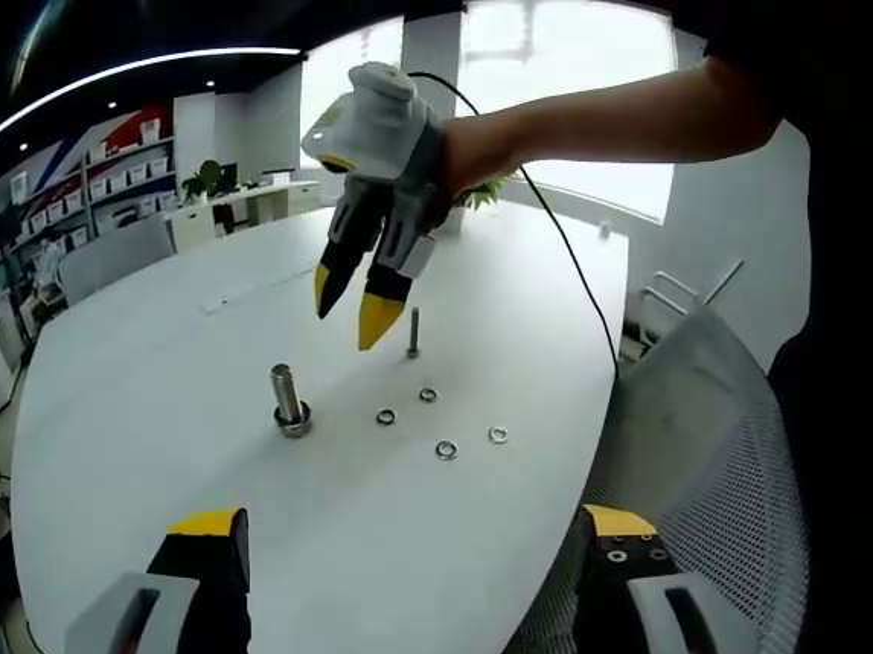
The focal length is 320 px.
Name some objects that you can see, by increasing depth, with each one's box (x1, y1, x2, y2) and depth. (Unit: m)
- metal nut: [436, 441, 459, 460]; 0.269 m
- white cabinet: [166, 206, 215, 253]; 1.900 m
- green potted plant: [181, 160, 221, 203]; 2.026 m
- white cabinet: [286, 181, 320, 216]; 2.710 m

